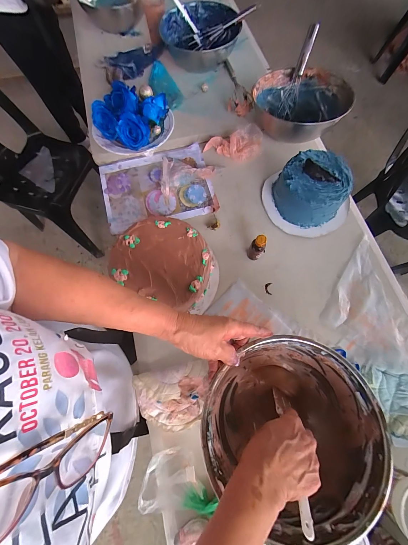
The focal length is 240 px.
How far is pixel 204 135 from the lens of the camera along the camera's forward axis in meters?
0.670

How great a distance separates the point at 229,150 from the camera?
61.3 centimetres

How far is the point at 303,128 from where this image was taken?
55.0 centimetres

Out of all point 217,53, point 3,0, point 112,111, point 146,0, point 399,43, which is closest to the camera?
point 112,111

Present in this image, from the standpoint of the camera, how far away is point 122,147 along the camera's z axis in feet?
2.059

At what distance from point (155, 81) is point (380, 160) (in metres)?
1.617

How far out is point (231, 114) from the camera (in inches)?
26.10

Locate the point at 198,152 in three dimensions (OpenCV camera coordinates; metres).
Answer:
(-0.015, -0.327, 0.644)

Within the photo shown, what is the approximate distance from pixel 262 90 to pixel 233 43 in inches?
7.53

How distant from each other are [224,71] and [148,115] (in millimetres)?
354

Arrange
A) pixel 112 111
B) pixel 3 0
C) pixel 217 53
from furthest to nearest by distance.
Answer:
pixel 3 0, pixel 217 53, pixel 112 111

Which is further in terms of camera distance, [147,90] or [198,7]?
[198,7]

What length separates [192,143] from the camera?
2.172 feet

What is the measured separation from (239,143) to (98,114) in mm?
379

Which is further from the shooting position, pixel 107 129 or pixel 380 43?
pixel 380 43

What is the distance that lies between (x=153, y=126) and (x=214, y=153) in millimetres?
178

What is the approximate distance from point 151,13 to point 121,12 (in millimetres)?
110

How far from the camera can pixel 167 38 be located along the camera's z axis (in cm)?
77.4

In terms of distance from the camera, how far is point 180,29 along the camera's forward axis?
75.6cm

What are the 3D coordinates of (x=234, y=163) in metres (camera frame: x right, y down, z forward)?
(0.080, -0.289, 0.624)

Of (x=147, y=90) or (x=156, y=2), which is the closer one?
(x=147, y=90)

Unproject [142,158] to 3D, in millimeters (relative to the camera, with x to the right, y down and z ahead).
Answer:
(-168, -309, 640)

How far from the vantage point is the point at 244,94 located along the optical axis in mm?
629
